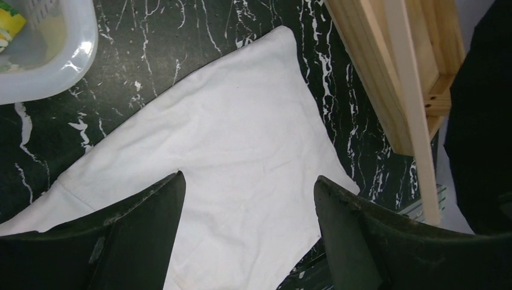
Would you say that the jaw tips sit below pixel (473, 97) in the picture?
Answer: yes
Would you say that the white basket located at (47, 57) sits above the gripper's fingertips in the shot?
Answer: yes
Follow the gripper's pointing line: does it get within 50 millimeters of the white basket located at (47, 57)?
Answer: no
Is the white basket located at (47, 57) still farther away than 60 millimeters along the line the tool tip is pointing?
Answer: no
